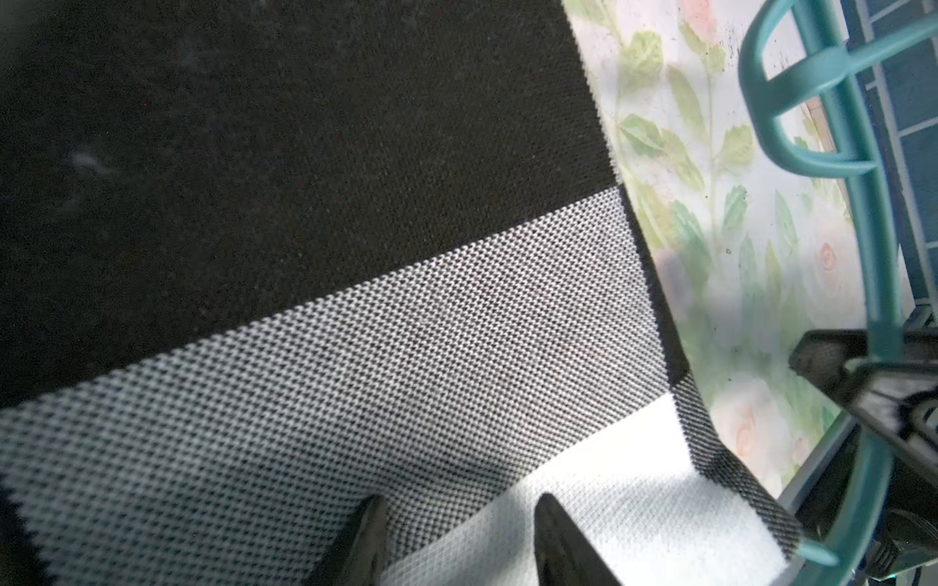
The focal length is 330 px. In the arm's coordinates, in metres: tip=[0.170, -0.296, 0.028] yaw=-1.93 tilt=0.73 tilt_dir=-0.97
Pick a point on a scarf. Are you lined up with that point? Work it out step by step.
Scarf: pixel (406, 330)
Where the gripper would land if lowered straight down: (458, 500)
Gap right in the image ≈ -0.019 m
Gap up in the image ≈ 0.045 m
Image right, in the arm's axes = (cos(yaw), sin(yaw)) = (cos(-1.93), sin(-1.93)) = (-0.352, -0.936)
Image up, in the arm's axes = (-sin(yaw), cos(yaw)) = (0.936, -0.352)
Move = gap right · image right + gap up · image up = -0.019 · (-0.352, -0.936) + 0.045 · (0.936, -0.352) = (0.049, 0.002) m
New position = tip + move = (0.170, -0.296) + (0.049, 0.002) = (0.219, -0.294) m
Length of the move = √(0.049² + 0.002²) = 0.049 m
Lined up (within 0.02 m)? 0.049 ≥ 0.02, so no
